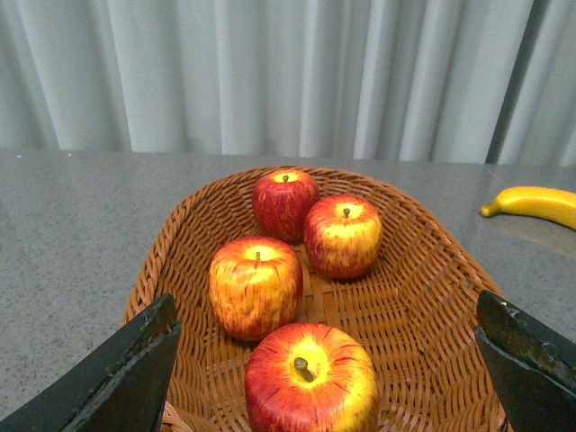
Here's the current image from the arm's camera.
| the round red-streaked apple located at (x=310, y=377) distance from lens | 17.1 centimetres |
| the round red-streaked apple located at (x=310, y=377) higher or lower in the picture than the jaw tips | lower |
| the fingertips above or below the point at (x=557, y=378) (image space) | above |
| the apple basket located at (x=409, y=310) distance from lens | 29.6 centimetres |
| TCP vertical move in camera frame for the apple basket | down |
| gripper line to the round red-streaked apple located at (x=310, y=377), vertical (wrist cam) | down 8.1 centimetres |
